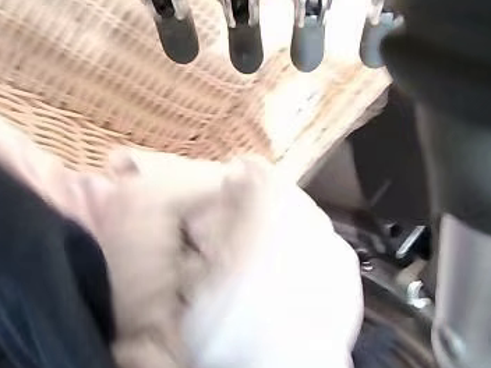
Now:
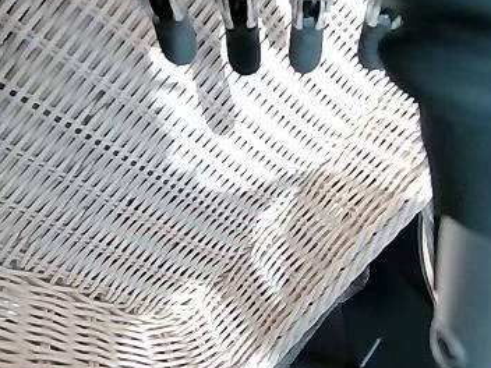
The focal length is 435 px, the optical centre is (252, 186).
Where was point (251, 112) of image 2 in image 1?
out of view
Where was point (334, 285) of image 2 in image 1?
[353, 99]
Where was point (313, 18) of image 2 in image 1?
on the gripper
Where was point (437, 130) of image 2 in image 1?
on the gripper
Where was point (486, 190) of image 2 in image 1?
on the gripper
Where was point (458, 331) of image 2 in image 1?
on the gripper
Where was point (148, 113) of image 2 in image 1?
out of view
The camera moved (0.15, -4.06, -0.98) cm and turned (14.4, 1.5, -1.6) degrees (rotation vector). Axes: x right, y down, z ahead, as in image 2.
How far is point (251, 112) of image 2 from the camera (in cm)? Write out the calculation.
In image 1: out of view, so can't triangulate
Depth by eye ≈ 24.2 cm
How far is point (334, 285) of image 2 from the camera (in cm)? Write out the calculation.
In image 1: (353, 99)
Lens distortion: small
Without the rotation = (353, 99) rotated by (-14.4, -1.5, 1.6) degrees = (340, 212)
Parallax in y = 212 − 285 = -73 px
Pixels from centre = 212 − 186 = 26 px
Depth = (focal length × move down − pixels from centre × move ahead) ÷ parallax = (435 × (-4.06) − 26 × (-0.98)) ÷ (-73) = (-1766.1 − (-25.48)) ÷ (-73) = -1740.62 ÷ (-73) = 23.8 cm
